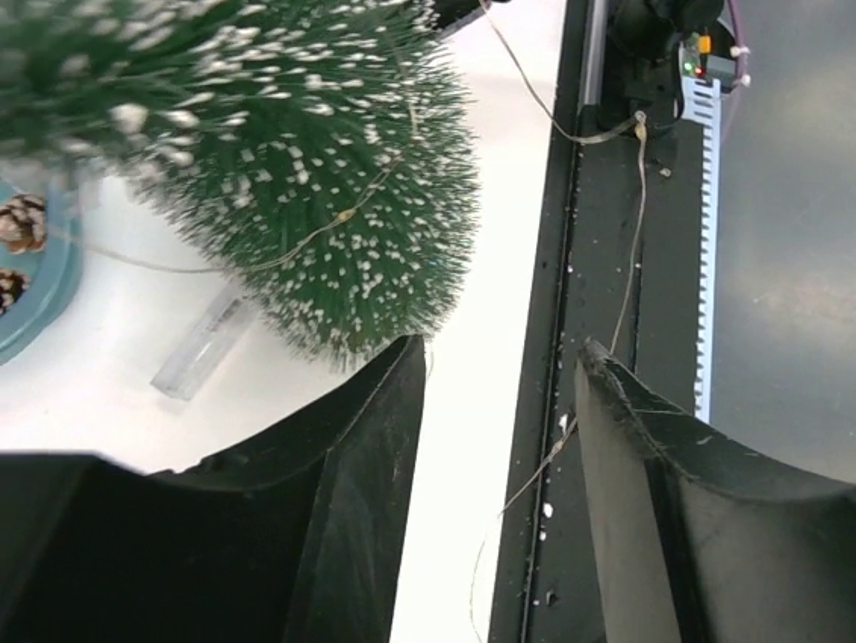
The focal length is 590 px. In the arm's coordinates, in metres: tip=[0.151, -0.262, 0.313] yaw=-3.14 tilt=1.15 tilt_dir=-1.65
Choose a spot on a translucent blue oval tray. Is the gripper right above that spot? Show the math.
Translucent blue oval tray: at (52, 270)
Going straight down, the gripper lands at: (431, 414)
Offset right in the image ≈ -0.223 m
Offset up in the image ≈ 0.072 m
Image right, in the arm's axes = (cos(yaw), sin(yaw)) = (cos(-3.14), sin(-3.14)) = (-1.000, -0.002)
Image up, in the arm's axes = (-sin(yaw), cos(yaw)) = (0.002, -1.000)
Move = offset right × image right + offset up × image up = -0.223 × (-1.000, -0.002) + 0.072 × (0.002, -1.000) = (0.223, -0.072) m
Target = tip + move = (0.151, -0.262) + (0.223, -0.072) = (0.374, -0.334) m
Distance to move = √(0.223² + (-0.072)²) = 0.234 m
Lined up (within 0.02 m)? 0.234 ≥ 0.02, so no
